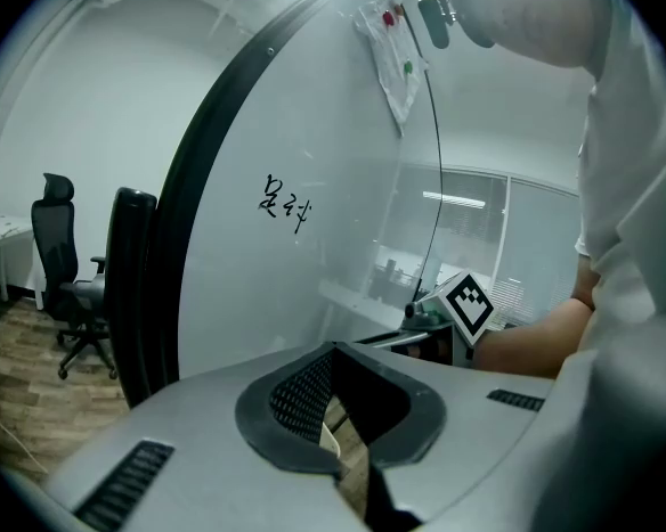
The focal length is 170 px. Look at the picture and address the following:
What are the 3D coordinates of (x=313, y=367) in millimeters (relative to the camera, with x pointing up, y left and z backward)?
(-49, 10, -77)

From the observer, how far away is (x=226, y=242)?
9.5 centimetres

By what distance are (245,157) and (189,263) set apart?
7.0 cm

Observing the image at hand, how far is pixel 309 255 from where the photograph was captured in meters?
0.16

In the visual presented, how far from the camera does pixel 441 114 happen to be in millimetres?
1526

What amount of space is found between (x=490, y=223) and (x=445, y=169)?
78.1 centimetres

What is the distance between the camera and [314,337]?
21.4 cm

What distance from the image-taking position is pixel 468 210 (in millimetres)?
1434

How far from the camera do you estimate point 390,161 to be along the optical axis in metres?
0.24

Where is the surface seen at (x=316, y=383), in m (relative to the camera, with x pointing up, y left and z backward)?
(-0.060, 0.008, -0.079)

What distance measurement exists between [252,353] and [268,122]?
7.15 inches

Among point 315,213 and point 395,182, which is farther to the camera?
point 395,182

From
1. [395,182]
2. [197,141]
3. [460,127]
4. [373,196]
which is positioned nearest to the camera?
[197,141]

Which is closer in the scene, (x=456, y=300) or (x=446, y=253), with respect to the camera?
(x=456, y=300)

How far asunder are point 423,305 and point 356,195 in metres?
0.16

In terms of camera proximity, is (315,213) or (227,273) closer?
(227,273)

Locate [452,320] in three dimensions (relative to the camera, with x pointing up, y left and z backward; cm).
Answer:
(-5.6, -11.8, -14.9)

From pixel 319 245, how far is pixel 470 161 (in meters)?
2.23

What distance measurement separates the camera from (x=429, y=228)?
0.81 metres

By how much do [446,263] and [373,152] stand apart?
175.5cm

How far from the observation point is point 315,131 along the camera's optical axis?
4.60 inches

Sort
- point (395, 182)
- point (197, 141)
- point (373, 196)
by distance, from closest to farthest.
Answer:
1. point (197, 141)
2. point (373, 196)
3. point (395, 182)

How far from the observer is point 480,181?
52.71 inches
